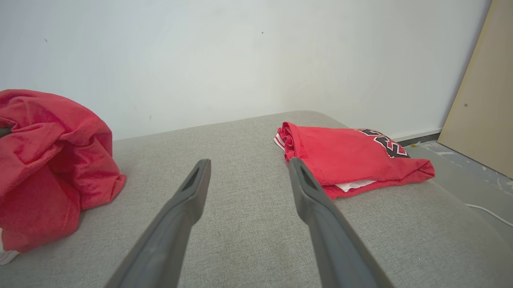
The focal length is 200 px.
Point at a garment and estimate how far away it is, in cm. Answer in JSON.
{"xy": [48, 160], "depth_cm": 19.9}
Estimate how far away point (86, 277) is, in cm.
18.8
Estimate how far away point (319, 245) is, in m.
0.071
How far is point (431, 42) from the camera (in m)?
0.680
